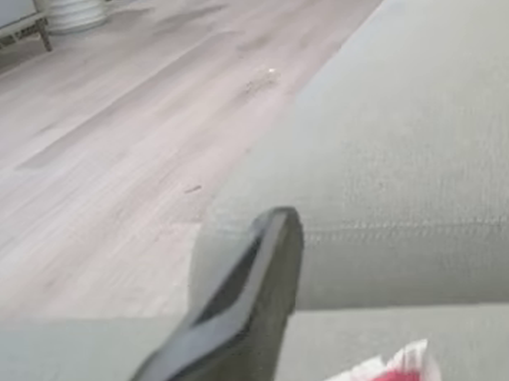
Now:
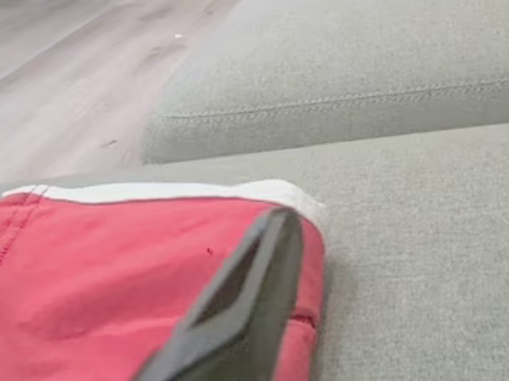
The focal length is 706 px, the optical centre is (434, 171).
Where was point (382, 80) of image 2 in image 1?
[447, 210]
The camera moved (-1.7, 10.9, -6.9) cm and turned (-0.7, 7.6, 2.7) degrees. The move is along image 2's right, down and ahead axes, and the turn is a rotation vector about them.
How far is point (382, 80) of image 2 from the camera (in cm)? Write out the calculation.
Same point in image 1: (447, 210)
Lens distortion: small
With the camera's turn undone = (447, 210) rotated by (0.7, -7.6, -2.7) degrees = (355, 203)
Parallax in y = 203 - 80 = 123 px
Pixels from centre = 203 - 171 = 32 px
Depth = (focal length * move down - pixels from centre * move ahead) / parallax = (706 * 10.9 - 32 * (-6.9)) / 123 = (7695.4 - (-220.8)) / 123 = 7916.2 / 123 = 64.4 cm
